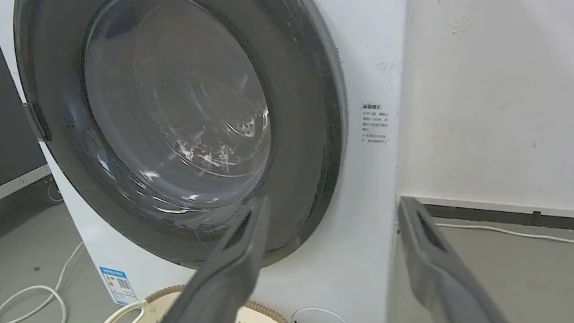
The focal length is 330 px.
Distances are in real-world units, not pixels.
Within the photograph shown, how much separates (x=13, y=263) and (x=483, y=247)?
1.365 metres

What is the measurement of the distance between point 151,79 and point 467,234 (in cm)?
86.1

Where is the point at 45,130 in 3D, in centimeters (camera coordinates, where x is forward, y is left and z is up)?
(53.2, 36.4, 4.7)

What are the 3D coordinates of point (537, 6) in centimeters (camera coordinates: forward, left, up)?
(67.7, -55.7, 35.1)

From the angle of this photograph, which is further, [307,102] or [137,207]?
[137,207]

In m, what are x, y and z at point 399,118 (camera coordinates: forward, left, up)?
(0.360, -0.127, 0.048)

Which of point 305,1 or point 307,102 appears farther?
point 307,102

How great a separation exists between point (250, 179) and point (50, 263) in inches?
32.96

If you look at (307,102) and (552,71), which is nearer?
(307,102)

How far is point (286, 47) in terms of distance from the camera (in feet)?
1.113

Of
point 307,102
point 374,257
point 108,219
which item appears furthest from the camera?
point 108,219

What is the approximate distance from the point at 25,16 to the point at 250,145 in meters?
0.332

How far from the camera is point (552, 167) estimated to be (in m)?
0.777

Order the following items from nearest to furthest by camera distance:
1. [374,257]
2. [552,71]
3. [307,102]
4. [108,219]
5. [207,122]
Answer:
[307,102], [374,257], [207,122], [108,219], [552,71]

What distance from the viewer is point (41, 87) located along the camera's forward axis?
0.509 metres

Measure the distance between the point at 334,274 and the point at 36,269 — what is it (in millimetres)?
929

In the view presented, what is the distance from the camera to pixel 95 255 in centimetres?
69.0

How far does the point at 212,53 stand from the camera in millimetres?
445

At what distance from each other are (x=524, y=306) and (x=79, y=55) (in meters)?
0.939

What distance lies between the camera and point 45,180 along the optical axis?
1.297 metres

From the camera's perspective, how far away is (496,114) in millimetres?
784

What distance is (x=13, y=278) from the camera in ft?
3.080

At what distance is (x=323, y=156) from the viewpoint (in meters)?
0.362
